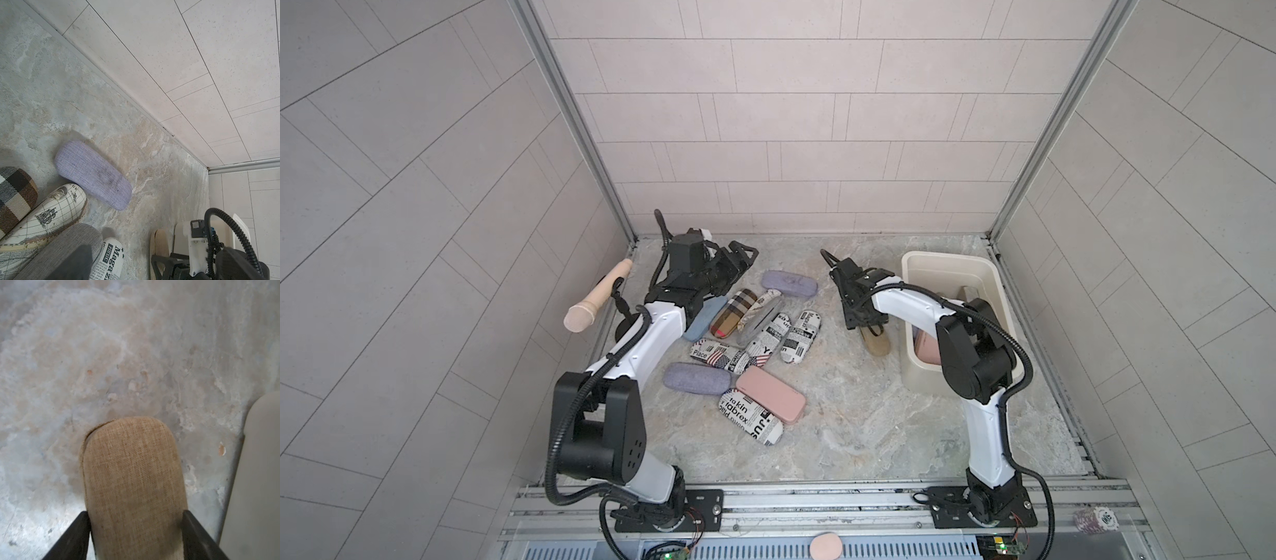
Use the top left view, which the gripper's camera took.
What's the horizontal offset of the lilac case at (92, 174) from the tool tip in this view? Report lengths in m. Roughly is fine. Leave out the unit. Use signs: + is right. -0.11
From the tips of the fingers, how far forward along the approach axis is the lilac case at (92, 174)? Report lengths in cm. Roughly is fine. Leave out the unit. 17
